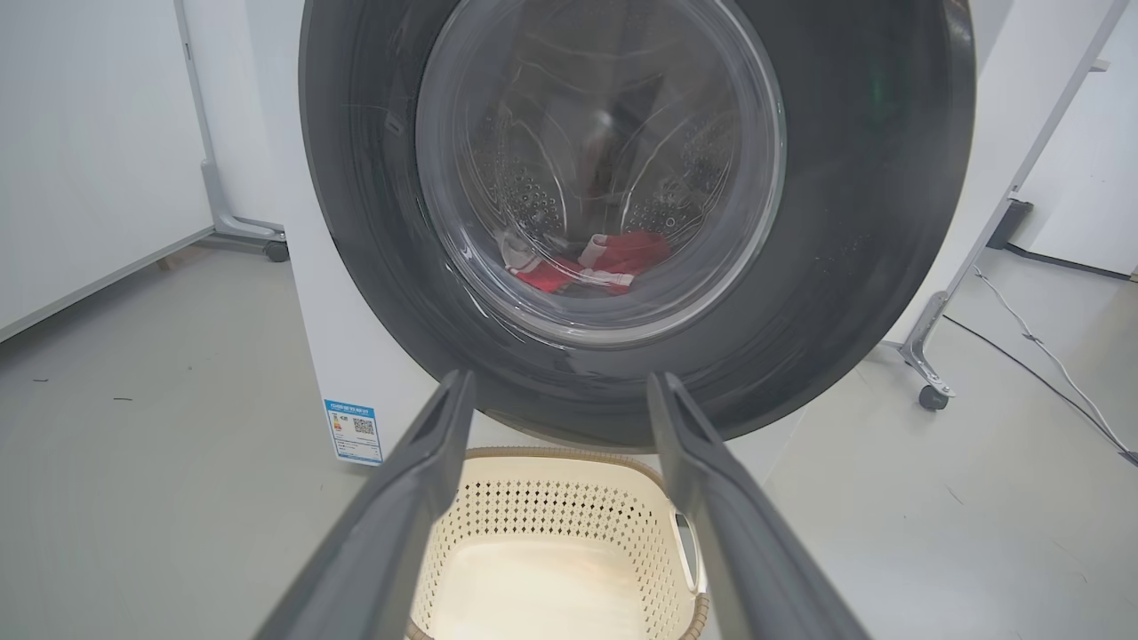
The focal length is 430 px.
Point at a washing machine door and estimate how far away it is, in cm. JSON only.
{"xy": [844, 222], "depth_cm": 33.0}
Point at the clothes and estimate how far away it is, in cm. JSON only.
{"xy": [613, 258], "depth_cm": 47.6}
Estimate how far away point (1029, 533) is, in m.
0.692
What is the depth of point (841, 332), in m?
0.321
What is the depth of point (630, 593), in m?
0.519
